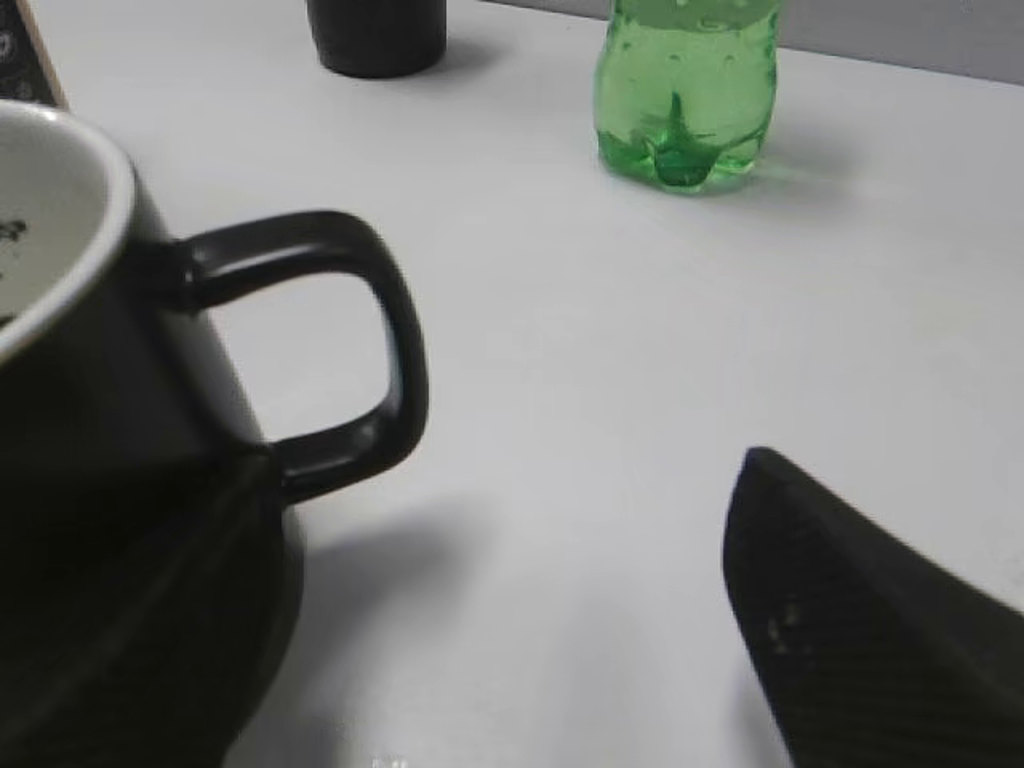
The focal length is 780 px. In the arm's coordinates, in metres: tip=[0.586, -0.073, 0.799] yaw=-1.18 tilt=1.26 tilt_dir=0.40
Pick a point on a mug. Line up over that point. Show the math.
Mug: pixel (112, 530)
Where the gripper would land: (513, 647)
Offset right in the picture ~ -0.048 m
Offset up in the picture ~ -0.014 m (measured parallel to the ground, though from here the point appears above the landing spot)
Picture right, in the arm's axes = (cos(yaw), sin(yaw)) = (cos(-1.18), sin(-1.18)) = (0.381, -0.925)
Picture up, in the arm's axes = (-sin(yaw), cos(yaw)) = (0.925, 0.381)
Move = offset right * picture right + offset up * picture up = -0.048 * (0.381, -0.925) + (-0.014) * (0.925, 0.381) = (-0.031, 0.039) m
Goal = tip + move = (0.586, -0.073) + (-0.031, 0.039) = (0.555, -0.034) m
Distance to move = sqrt((-0.031)**2 + 0.039**2) = 0.050 m
Lined up already (within 0.02 m)? 0.050 >= 0.02, so no
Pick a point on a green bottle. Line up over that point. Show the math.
Green bottle: pixel (688, 96)
Where the gripper would land: (513, 647)
Offset right in the picture ~ 0.061 m
Offset up in the picture ~ 0.166 m
Picture right, in the arm's axes = (cos(yaw), sin(yaw)) = (cos(-1.18), sin(-1.18)) = (0.381, -0.925)
Picture up, in the arm's axes = (-sin(yaw), cos(yaw)) = (0.925, 0.381)
Move = offset right * picture right + offset up * picture up = 0.061 * (0.381, -0.925) + 0.166 * (0.925, 0.381) = (0.177, 0.007) m
Goal = tip + move = (0.586, -0.073) + (0.177, 0.007) = (0.763, -0.066) m
Distance to move = sqrt(0.177**2 + 0.007**2) = 0.177 m
Lined up already (within 0.02 m)? 0.177 >= 0.02, so no
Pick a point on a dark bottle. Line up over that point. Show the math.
Dark bottle: pixel (376, 32)
Where the gripper would land: (513, 647)
Offset right in the picture ~ -0.049 m
Offset up in the picture ~ 0.266 m
Picture right, in the arm's axes = (cos(yaw), sin(yaw)) = (cos(-1.18), sin(-1.18)) = (0.381, -0.925)
Picture up, in the arm's axes = (-sin(yaw), cos(yaw)) = (0.925, 0.381)
Move = offset right * picture right + offset up * picture up = -0.049 * (0.381, -0.925) + 0.266 * (0.925, 0.381) = (0.227, 0.147) m
Goal = tip + move = (0.586, -0.073) + (0.227, 0.147) = (0.813, 0.074) m
Distance to move = sqrt(0.227**2 + 0.147**2) = 0.270 m
Lined up already (within 0.02 m)? 0.270 >= 0.02, so no
